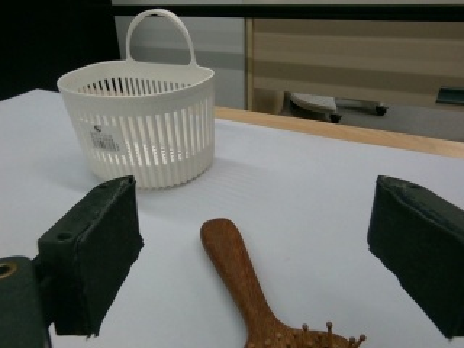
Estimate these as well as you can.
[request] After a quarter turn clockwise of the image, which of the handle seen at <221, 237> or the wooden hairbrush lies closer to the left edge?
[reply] the wooden hairbrush
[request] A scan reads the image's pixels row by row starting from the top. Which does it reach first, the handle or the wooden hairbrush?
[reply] the handle
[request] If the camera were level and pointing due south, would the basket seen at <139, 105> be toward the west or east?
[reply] east
